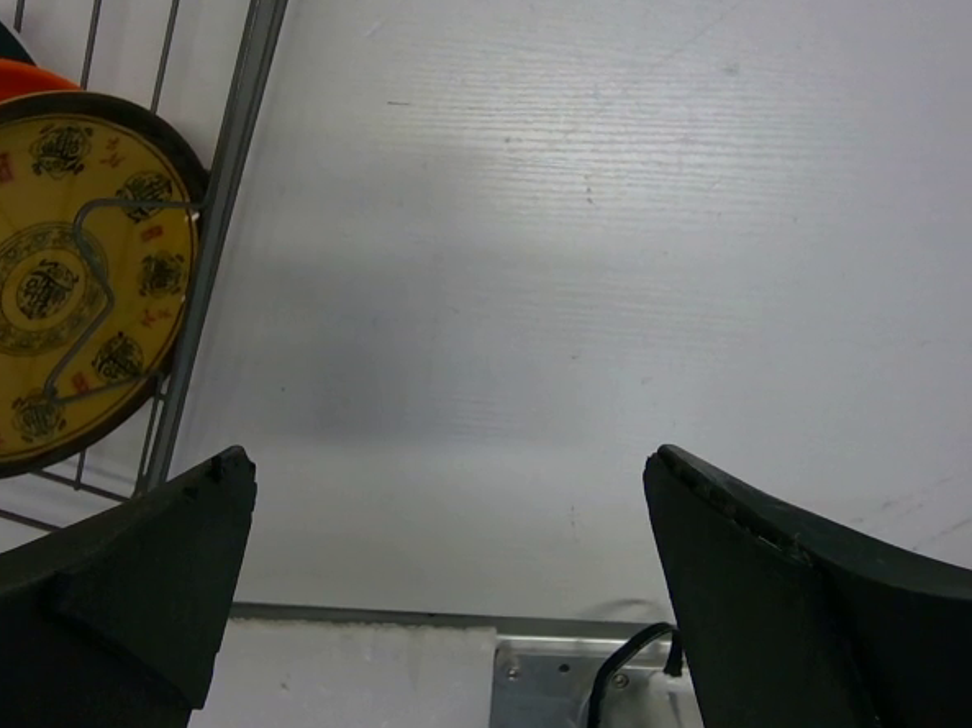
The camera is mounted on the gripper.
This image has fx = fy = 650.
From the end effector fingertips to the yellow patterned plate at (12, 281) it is 180 millimetres.
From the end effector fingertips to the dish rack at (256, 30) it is 223 millimetres.
